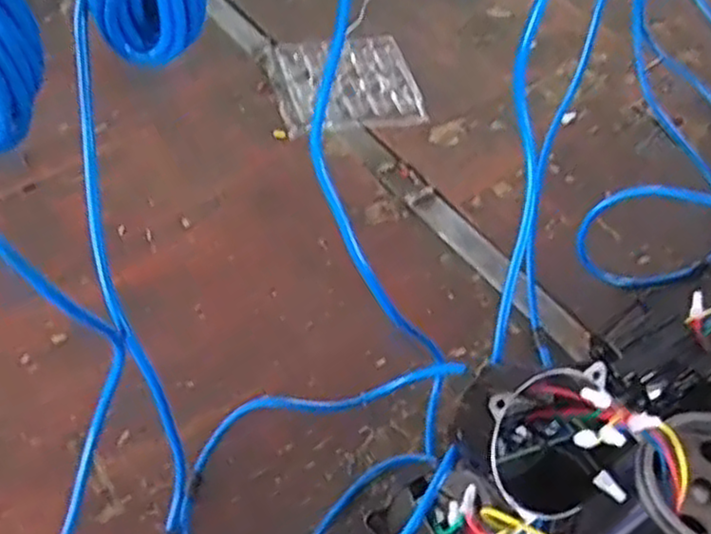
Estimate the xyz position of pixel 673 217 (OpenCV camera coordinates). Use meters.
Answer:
(0.355, -0.056, 0.821)

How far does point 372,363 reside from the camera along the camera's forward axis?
0.69m

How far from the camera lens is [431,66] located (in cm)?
96.3

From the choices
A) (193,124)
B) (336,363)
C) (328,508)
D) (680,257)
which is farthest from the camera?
(193,124)

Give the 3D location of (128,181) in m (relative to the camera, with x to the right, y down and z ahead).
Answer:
(-0.253, -0.095, 0.822)

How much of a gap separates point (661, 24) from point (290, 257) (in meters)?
0.70

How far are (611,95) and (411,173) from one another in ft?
1.08

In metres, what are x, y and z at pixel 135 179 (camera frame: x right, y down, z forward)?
(-0.247, -0.098, 0.824)

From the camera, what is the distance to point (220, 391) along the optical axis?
2.198 feet

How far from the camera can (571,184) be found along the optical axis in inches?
34.64

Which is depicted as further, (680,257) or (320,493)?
(680,257)

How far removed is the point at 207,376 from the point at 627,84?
68.7 cm

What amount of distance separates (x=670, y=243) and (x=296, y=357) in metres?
0.44

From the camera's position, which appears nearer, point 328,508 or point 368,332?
point 328,508

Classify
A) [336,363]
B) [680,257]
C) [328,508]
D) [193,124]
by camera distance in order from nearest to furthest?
1. [328,508]
2. [336,363]
3. [680,257]
4. [193,124]

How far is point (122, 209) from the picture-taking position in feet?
2.60

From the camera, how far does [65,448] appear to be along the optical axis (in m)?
0.63

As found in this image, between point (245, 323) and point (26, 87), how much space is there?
35.9cm

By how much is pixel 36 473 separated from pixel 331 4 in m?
0.70

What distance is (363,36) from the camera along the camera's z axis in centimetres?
98.0

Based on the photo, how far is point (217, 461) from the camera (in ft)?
2.01

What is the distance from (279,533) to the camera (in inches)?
23.54

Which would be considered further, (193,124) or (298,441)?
(193,124)
